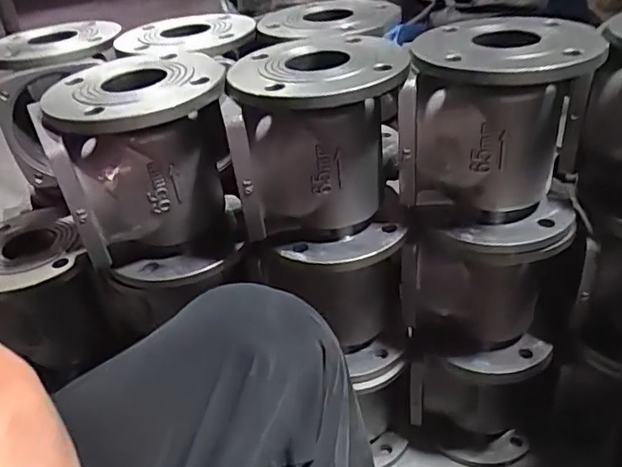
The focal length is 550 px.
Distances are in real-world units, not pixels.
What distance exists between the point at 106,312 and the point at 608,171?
659 millimetres

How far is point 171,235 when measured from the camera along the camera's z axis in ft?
2.005

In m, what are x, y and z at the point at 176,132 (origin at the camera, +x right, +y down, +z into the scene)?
(-0.139, -0.104, 0.569)

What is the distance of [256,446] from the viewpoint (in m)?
0.379

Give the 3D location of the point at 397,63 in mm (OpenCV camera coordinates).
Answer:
(88, -173, 558)

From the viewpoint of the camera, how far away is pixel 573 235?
621mm

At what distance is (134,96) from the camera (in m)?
0.534

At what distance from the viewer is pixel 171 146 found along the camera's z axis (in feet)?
1.888

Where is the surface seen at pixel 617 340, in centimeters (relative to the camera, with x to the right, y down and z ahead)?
(38.0, 13.3, 68.1)

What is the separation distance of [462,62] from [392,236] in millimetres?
201

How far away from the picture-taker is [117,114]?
0.515m

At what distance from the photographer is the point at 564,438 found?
791mm

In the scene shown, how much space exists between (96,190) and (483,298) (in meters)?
0.479

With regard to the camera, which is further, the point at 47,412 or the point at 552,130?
the point at 552,130

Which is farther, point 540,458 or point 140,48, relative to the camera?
point 540,458

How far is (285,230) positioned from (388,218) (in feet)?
0.420

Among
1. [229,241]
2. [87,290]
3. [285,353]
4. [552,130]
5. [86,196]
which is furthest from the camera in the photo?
[87,290]

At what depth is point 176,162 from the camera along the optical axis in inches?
23.11

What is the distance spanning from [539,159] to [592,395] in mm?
355

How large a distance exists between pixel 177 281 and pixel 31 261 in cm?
22.1

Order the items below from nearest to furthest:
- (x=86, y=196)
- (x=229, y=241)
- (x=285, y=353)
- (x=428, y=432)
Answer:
(x=285, y=353)
(x=86, y=196)
(x=229, y=241)
(x=428, y=432)

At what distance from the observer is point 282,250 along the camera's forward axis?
621mm

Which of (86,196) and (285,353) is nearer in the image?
(285,353)
